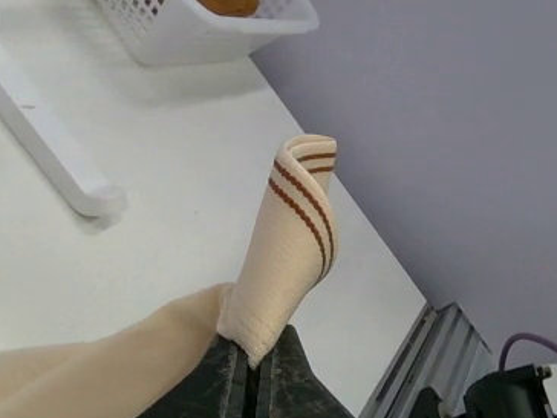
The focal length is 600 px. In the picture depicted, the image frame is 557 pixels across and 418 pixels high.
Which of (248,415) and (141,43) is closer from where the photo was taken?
(248,415)

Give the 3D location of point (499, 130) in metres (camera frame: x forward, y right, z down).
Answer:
(0.727, 0.266, -0.093)

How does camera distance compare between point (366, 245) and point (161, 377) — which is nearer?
point (161, 377)

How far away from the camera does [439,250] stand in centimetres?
79.7

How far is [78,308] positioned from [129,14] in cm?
30.6

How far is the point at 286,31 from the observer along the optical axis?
0.643 metres

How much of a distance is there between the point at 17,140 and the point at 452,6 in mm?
512

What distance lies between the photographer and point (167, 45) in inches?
22.84

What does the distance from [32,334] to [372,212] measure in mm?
545

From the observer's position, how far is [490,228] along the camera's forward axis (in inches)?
30.05

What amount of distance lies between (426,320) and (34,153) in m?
0.508

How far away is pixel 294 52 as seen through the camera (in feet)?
2.640

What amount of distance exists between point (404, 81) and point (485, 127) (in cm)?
11.4

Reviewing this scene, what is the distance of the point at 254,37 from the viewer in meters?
0.632

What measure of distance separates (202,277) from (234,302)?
0.369 metres

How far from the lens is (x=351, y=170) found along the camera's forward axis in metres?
0.816

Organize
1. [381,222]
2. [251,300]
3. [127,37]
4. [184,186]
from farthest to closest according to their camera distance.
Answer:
[381,222] → [127,37] → [184,186] → [251,300]

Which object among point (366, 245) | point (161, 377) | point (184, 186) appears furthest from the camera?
point (366, 245)

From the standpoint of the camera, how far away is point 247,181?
2.037 ft

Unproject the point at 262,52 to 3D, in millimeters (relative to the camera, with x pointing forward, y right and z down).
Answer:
(822, -21, -207)

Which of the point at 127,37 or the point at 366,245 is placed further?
the point at 366,245

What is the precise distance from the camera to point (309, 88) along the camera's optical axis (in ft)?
2.652

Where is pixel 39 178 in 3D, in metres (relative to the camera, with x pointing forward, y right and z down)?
(0.427, -0.169, -0.021)
